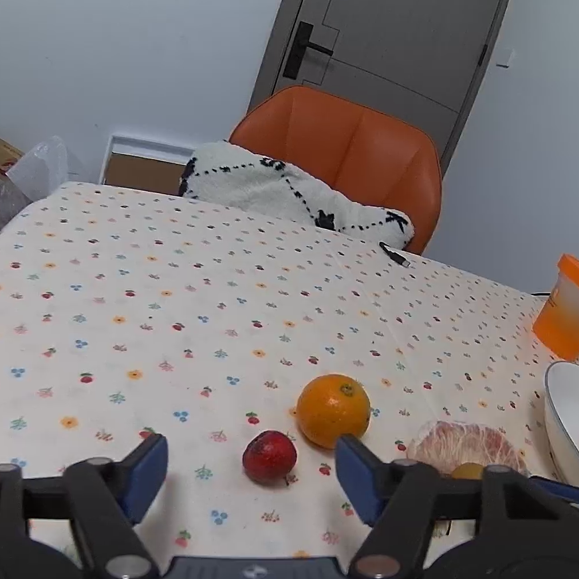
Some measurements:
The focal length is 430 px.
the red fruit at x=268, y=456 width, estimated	2.5 cm
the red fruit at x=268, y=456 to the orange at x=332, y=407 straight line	4.2 cm
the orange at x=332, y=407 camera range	20.2 cm
